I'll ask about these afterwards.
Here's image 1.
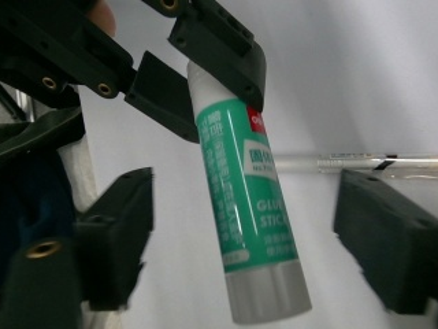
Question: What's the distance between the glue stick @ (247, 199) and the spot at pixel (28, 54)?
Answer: 7.4 cm

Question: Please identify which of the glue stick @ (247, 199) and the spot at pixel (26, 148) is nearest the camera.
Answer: the glue stick @ (247, 199)

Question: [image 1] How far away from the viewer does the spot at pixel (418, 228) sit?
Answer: 7.8 cm

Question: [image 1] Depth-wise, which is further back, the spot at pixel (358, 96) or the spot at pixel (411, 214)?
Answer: the spot at pixel (358, 96)

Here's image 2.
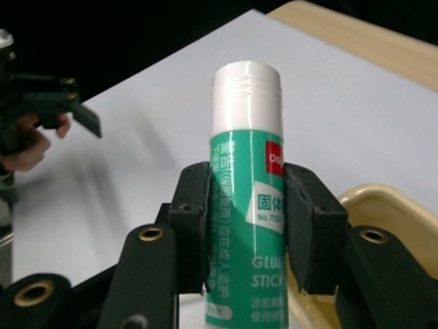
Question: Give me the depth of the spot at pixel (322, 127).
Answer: 33.8 cm

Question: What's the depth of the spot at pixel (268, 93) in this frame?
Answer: 9.4 cm

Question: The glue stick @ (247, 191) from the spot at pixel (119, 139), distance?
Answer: 38.2 cm

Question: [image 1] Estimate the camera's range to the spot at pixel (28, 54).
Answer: 8.4 cm

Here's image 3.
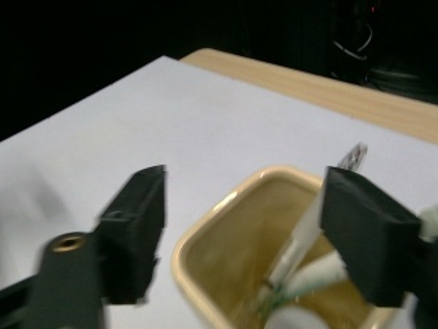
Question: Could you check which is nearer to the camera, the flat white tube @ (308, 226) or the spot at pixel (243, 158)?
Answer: the flat white tube @ (308, 226)

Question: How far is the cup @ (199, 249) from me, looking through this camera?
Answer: 14.1 cm

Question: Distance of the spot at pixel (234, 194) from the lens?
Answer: 14.7 cm

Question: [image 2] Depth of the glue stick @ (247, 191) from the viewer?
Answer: 8.4 cm

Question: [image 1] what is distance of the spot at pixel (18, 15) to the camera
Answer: 7.4 cm

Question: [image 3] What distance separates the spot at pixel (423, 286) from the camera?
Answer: 6.0 cm

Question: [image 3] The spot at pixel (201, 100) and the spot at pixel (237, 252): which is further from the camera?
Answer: the spot at pixel (201, 100)

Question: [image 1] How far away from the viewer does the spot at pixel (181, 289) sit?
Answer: 21.4 cm

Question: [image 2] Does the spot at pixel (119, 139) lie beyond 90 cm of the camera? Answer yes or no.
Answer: no

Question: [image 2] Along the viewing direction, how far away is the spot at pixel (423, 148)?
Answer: 28.4 cm

